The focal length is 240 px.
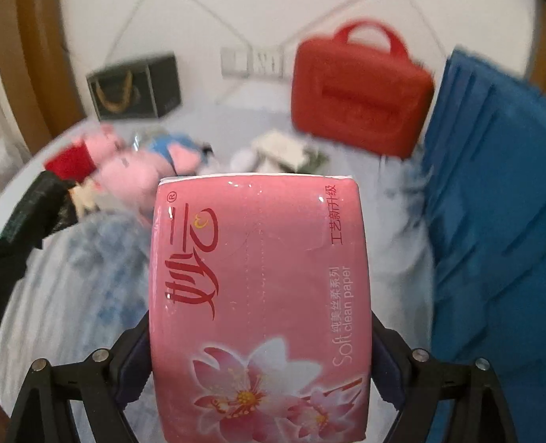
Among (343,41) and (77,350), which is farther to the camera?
(343,41)

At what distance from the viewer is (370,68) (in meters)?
0.353

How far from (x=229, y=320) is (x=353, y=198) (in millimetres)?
67

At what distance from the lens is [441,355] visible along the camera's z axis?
170mm

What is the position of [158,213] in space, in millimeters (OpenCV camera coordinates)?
(-46, -3, 90)

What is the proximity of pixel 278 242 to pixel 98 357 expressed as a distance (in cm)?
8.1

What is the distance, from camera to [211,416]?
2.61 inches

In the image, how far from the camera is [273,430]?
6.6 cm

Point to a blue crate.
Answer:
(503, 203)

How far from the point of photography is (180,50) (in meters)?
0.489

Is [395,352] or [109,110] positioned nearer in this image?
[395,352]

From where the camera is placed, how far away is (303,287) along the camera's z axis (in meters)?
0.085

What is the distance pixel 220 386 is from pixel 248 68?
64.4 cm

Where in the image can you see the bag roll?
(31, 211)

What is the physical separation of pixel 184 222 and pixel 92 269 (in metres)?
0.286

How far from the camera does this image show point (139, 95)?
50.8cm

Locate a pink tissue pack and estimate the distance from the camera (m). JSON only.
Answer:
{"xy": [259, 302], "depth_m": 0.082}

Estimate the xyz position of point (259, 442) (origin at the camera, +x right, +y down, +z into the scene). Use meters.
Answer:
(-0.004, 0.083, 0.064)

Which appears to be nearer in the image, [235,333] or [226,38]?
[235,333]

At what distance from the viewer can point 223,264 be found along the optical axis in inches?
3.37
